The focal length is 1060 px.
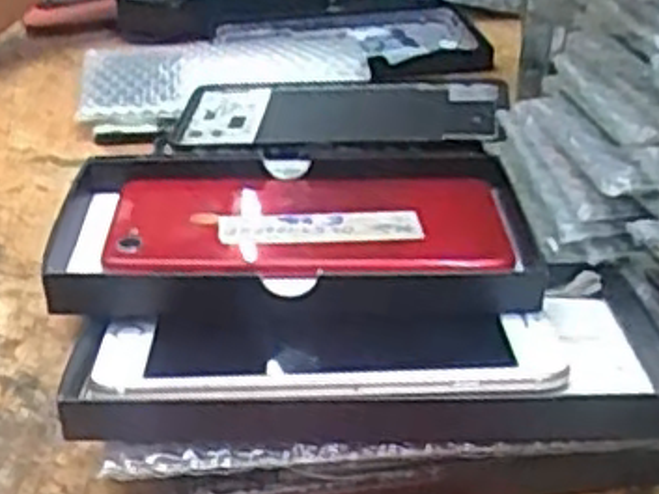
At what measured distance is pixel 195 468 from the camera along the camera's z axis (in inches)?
12.61

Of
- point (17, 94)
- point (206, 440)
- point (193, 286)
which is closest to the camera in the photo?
point (206, 440)

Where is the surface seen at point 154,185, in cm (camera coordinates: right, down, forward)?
(-7.2, -2.5, 43.8)

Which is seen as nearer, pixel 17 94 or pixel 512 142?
pixel 512 142

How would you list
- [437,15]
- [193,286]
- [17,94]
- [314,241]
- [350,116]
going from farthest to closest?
[437,15] > [17,94] > [350,116] > [314,241] > [193,286]

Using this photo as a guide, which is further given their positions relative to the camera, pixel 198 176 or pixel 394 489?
pixel 198 176

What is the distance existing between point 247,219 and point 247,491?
127mm

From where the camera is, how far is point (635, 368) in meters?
0.359

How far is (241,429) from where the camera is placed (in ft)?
1.045

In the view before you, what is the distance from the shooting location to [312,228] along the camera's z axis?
16.34 inches

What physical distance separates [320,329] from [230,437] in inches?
2.56

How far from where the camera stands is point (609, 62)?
41.3 cm

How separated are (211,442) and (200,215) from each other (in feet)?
0.415

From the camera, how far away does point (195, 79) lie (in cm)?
60.7

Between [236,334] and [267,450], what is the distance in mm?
64

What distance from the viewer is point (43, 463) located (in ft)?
1.177

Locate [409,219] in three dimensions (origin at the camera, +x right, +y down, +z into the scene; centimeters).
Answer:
(3.1, -1.0, 41.5)

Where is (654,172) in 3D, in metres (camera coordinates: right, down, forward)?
(0.112, -0.025, 0.379)

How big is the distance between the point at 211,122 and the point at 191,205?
0.397 ft

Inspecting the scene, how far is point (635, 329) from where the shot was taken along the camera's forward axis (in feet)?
1.225

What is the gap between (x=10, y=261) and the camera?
1.572 ft

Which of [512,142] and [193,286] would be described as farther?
[512,142]

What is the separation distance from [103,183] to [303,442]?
7.03 inches
